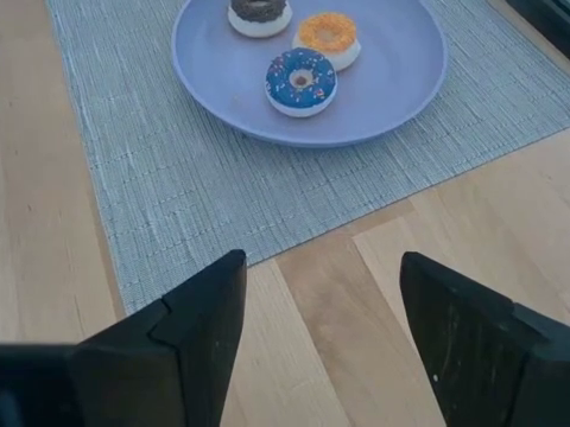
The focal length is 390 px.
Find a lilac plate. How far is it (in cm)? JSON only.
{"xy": [391, 81], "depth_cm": 28.9}
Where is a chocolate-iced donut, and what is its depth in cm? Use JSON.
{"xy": [254, 23], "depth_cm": 29.5}
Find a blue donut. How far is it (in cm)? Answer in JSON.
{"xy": [302, 76], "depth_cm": 26.4}
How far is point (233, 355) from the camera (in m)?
0.092
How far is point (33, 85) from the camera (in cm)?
28.5
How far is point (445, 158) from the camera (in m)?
0.264
